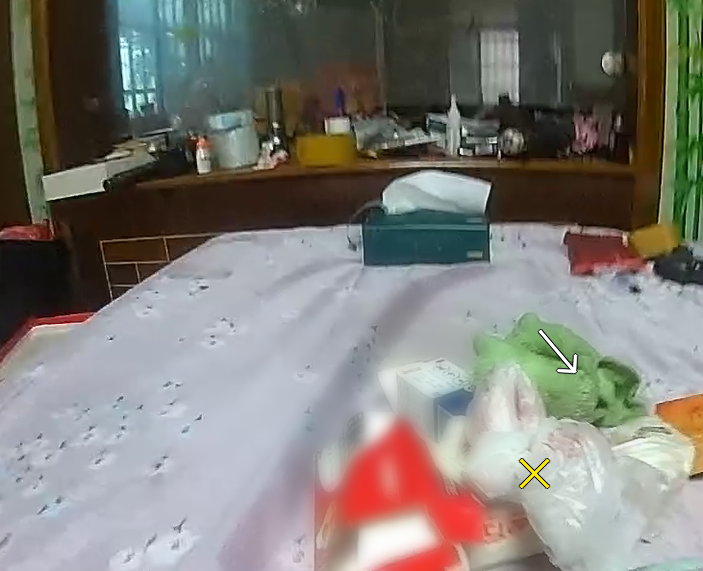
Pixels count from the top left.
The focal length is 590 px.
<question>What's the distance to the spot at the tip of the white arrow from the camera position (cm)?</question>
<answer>27.9</answer>
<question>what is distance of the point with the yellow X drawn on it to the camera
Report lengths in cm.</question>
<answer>18.8</answer>
